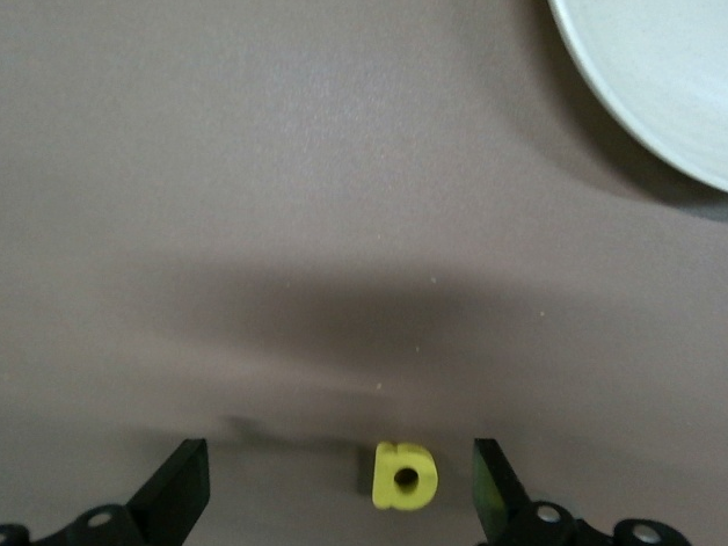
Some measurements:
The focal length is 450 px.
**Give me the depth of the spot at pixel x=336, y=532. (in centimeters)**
18.6 cm.

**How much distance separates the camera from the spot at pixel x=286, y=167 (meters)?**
0.165 m.

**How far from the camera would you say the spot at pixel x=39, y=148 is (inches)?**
6.5 in.

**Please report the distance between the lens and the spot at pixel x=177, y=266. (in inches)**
6.7 in.

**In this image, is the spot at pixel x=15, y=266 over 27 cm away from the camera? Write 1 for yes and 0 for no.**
0

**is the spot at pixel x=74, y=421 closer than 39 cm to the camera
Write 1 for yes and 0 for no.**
1

